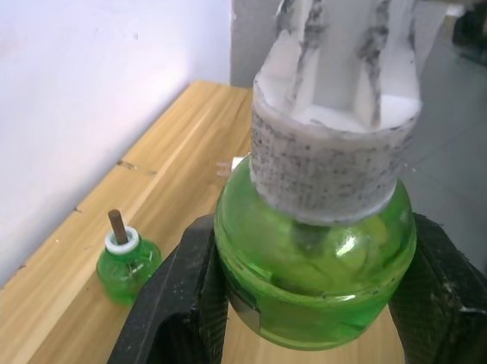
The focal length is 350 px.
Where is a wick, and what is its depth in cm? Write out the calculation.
Location: (115, 225)
Edges: (112, 209), (123, 244)
Span in pixels = sqrt((123 - 112)**2 + (244 - 209)**2) = 37 px
Physical span ~ 2.6 cm
Depth = focal length * physical span / span in pixels = 350 * 2.6 / 37 = 24.6 cm
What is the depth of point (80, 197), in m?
0.33
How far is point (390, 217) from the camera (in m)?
0.06
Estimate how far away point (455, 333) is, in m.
0.06
